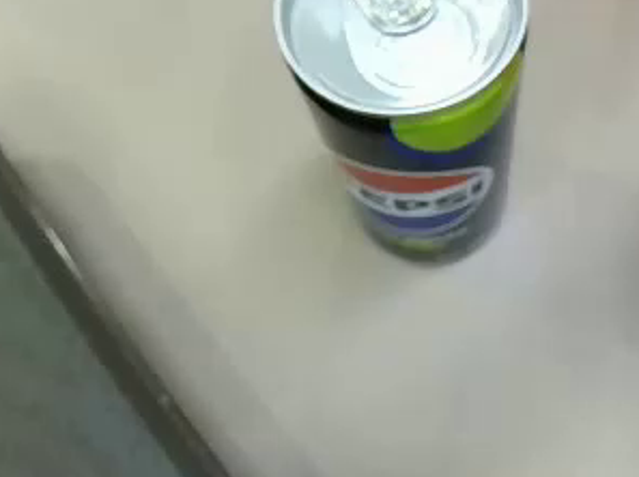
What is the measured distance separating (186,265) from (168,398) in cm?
4.4

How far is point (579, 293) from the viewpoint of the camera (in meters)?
0.236

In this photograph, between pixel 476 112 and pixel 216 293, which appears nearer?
pixel 476 112

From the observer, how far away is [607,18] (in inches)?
10.30

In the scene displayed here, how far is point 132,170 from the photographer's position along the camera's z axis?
254 mm

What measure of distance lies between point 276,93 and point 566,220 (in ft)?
0.342

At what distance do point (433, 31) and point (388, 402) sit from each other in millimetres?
123

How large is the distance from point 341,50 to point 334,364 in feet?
0.375

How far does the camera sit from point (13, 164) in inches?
10.09

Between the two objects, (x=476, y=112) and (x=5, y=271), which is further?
(x=5, y=271)

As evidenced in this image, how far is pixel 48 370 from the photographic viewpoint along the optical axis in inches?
9.39

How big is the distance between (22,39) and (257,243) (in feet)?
0.398

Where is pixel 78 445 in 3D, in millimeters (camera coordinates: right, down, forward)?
(-76, 65, 231)

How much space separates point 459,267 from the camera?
0.786 feet

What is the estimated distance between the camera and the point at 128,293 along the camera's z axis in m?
0.242

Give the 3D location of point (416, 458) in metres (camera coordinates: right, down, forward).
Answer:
(0.029, 0.065, 0.225)

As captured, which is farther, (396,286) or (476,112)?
(396,286)

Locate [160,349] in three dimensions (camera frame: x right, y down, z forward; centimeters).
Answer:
(-5.0, 3.4, 23.7)

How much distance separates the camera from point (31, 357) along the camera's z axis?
240 millimetres

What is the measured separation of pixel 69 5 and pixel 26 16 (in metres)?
0.017

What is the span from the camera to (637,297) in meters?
0.234
